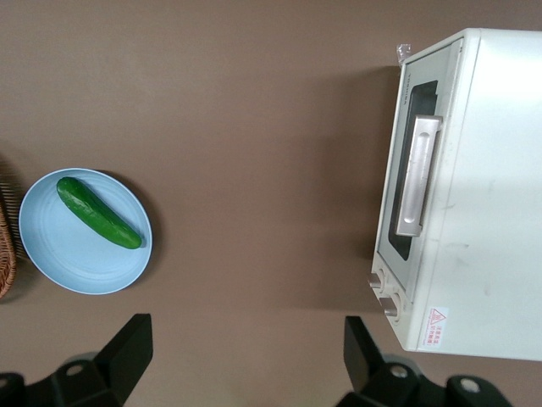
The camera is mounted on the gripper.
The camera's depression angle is 75°.
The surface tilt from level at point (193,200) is 0°.
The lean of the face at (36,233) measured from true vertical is 66°.
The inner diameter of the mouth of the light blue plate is 21.4 cm.
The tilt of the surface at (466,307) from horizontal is 1°.
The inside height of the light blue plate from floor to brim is 1.7 cm.
